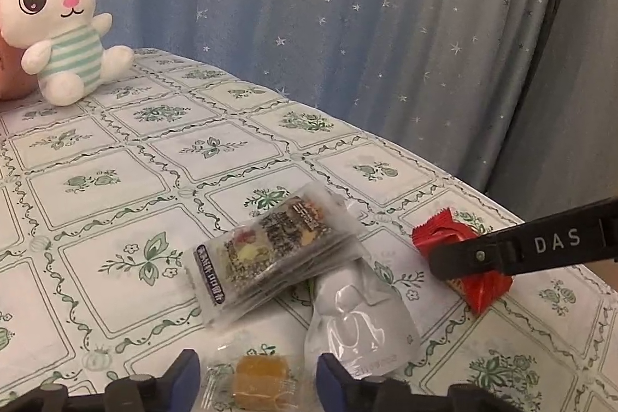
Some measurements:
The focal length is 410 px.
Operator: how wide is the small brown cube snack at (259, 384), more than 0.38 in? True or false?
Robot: True.
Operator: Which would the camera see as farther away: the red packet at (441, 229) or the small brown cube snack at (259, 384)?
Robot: red packet
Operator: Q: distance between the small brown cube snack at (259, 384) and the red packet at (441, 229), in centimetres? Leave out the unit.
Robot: 14.1
